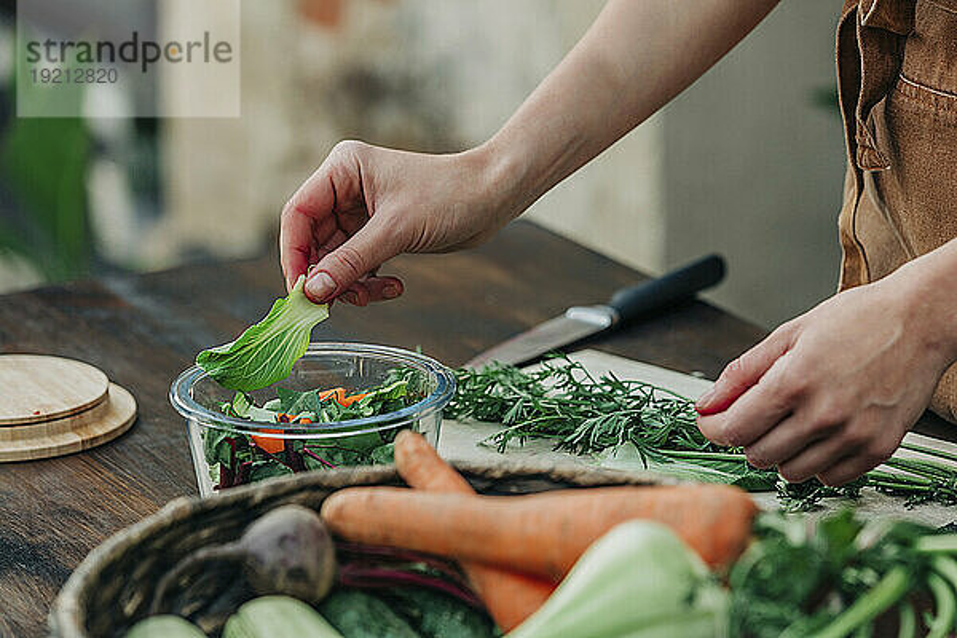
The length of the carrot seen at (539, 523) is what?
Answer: around 6.9 in
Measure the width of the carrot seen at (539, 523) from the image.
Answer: around 1.3 in
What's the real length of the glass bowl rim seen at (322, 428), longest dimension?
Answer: around 5.7 in
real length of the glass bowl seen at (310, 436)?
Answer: around 5.6 in
